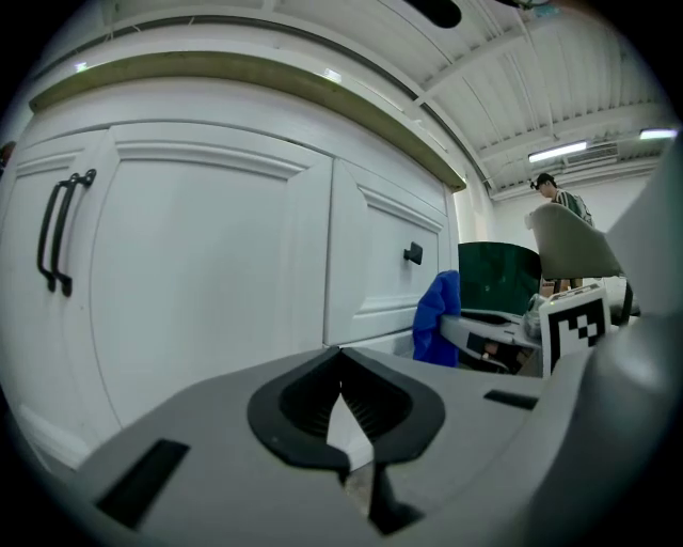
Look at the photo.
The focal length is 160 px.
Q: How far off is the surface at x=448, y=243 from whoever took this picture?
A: 316 millimeters from the camera.
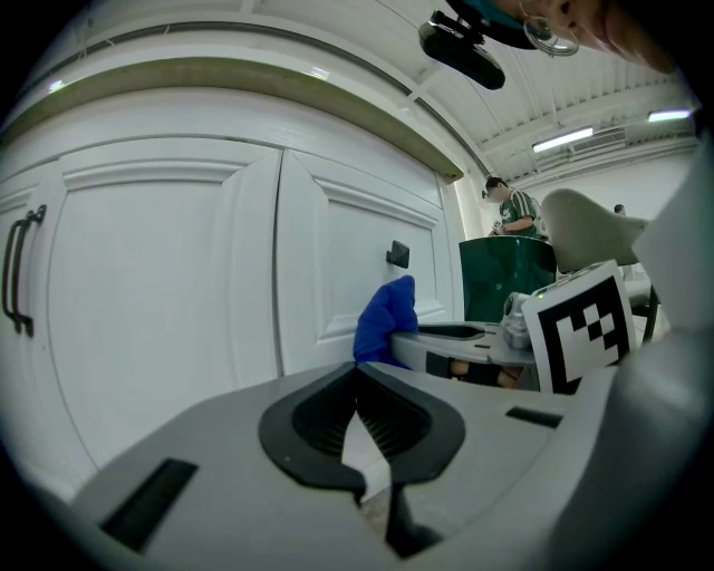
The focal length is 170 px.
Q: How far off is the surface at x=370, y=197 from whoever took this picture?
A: 192 millimeters from the camera.
